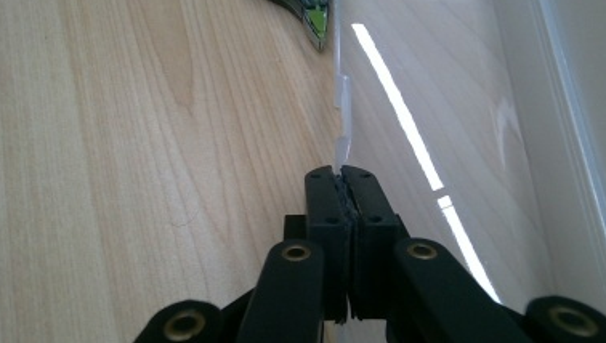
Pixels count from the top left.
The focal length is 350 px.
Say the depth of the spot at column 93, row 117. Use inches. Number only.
5.1
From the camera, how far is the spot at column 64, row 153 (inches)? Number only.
4.9
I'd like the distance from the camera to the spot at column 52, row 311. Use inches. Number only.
4.2
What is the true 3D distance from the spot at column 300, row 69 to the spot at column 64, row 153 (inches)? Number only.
3.6
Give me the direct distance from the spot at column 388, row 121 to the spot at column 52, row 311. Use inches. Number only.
4.9
